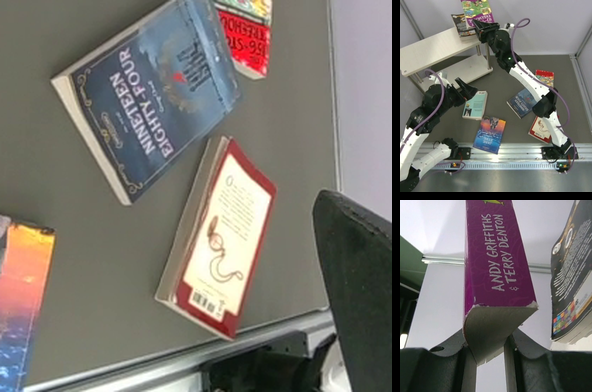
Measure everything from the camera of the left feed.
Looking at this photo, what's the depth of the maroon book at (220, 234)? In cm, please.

61.9 cm

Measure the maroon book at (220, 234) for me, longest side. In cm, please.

19.9 cm

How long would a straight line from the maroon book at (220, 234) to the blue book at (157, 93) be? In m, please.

0.179 m

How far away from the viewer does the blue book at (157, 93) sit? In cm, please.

56.4 cm

